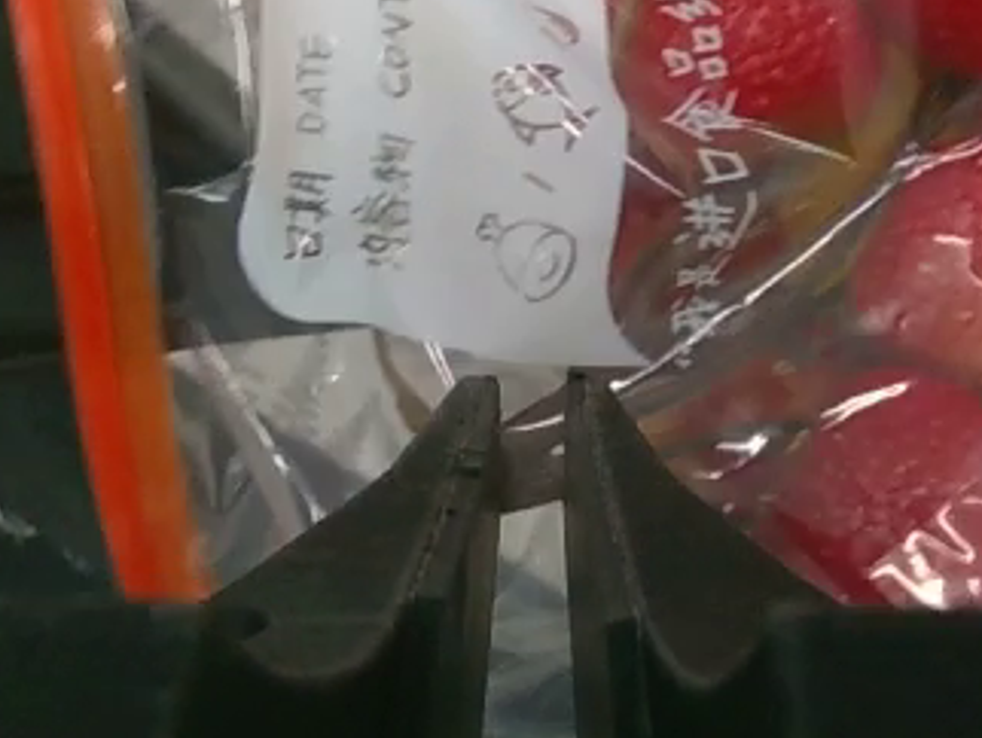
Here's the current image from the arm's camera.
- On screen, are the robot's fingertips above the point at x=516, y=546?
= yes
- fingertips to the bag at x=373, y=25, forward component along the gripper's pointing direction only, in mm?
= 41
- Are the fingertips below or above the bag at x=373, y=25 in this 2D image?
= below
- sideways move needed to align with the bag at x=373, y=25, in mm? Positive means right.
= -21
